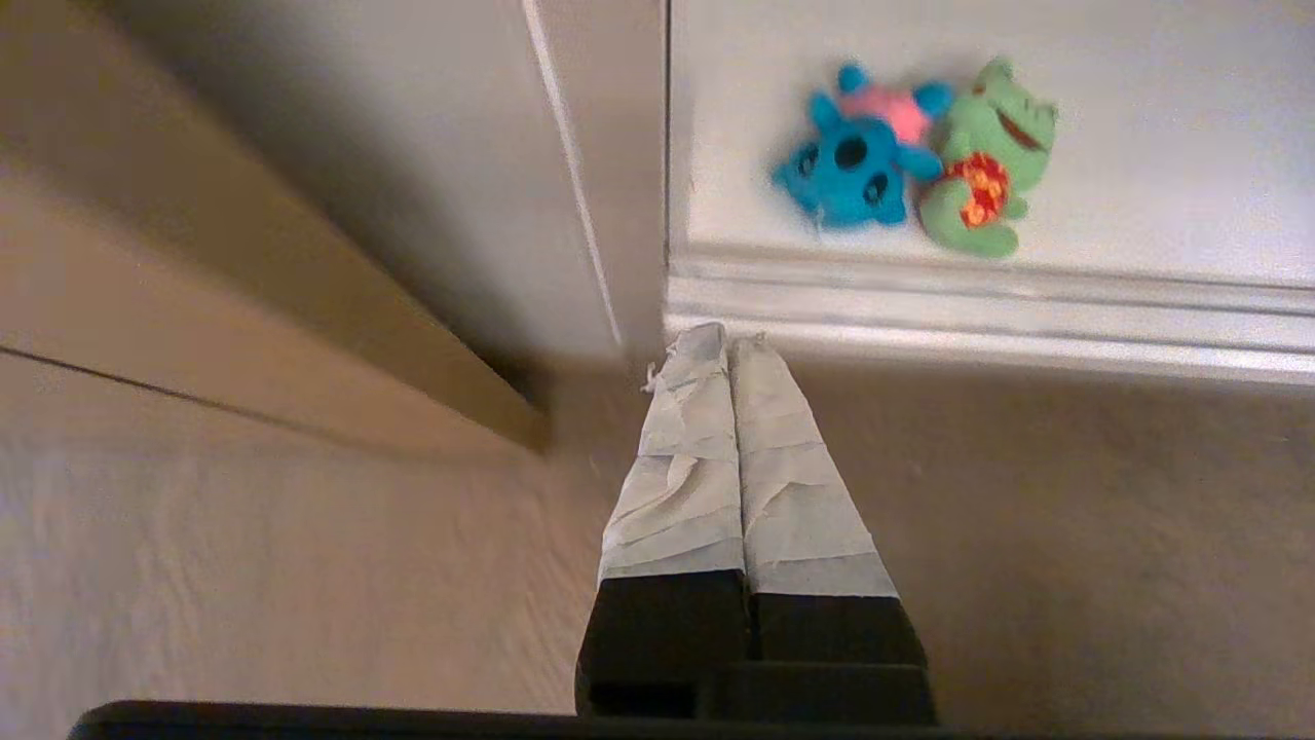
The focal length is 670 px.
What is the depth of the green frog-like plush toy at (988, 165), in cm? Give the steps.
Real size ≈ 17.6 cm
Opposite edges: (962, 250), (1015, 83)
Apparent size = √((1015 - 962)² + (250 - 83)²) = 175 px
Depth = focal length × real size / apparent size = 670 × 17.6 / 175 = 67.4 cm
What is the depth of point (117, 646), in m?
0.723
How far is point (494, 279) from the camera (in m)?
0.529
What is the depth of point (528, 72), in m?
0.293
